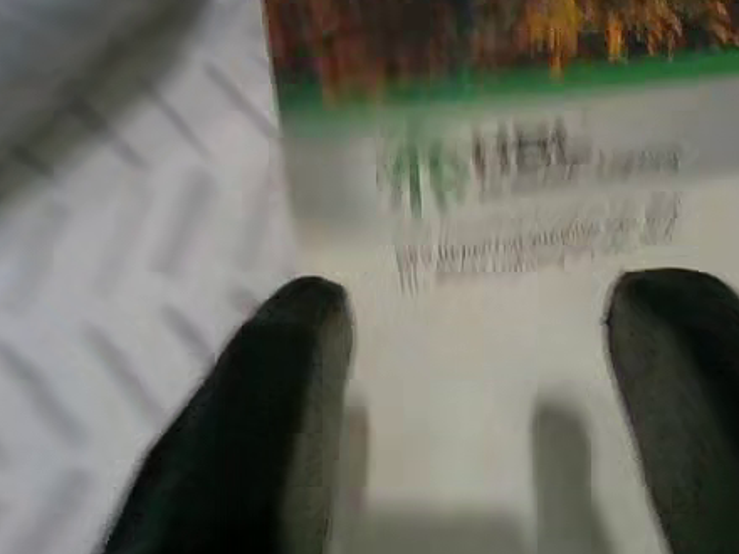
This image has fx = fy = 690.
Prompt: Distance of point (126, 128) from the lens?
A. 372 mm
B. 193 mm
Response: B

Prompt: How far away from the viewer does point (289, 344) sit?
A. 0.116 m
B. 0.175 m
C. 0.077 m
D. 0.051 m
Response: C

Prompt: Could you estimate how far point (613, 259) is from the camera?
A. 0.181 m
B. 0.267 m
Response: A

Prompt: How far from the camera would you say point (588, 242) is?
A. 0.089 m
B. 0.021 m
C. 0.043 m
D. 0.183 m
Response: D

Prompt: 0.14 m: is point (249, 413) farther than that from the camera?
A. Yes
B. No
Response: B

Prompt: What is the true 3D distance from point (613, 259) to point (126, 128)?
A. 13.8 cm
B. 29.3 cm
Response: A

